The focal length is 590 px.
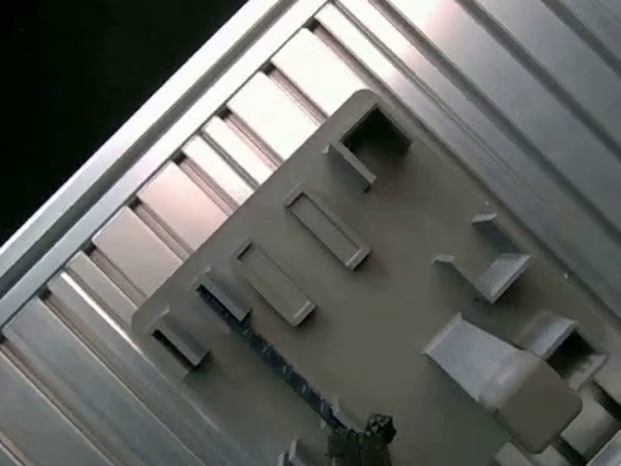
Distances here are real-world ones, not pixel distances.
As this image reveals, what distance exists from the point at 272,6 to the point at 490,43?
14.0cm

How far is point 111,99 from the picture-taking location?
1192mm

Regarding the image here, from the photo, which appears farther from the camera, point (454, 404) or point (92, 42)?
point (92, 42)

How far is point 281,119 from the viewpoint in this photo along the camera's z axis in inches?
14.47

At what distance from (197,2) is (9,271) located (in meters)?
0.964

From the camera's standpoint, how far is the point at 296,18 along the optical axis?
1.205 feet

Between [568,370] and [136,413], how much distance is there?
0.850 ft

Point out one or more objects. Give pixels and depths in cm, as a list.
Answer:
- ram (269, 354): 34.8 cm
- plate (408, 311): 35.9 cm

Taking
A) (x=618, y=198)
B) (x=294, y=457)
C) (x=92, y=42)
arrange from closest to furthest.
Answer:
(x=294, y=457) < (x=618, y=198) < (x=92, y=42)

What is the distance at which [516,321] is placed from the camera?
36.0 centimetres

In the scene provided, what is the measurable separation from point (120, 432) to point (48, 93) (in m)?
1.018

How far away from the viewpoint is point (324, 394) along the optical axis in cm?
35.9

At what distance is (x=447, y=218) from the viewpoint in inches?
14.15

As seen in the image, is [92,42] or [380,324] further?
[92,42]

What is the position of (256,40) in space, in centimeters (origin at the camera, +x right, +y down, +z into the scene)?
(-3.5, -12.3, 37.2)

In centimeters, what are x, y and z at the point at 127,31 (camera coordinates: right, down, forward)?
(-37.6, -41.5, 119.5)

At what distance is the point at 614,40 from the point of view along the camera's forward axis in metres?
0.366

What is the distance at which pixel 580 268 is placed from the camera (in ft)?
1.201
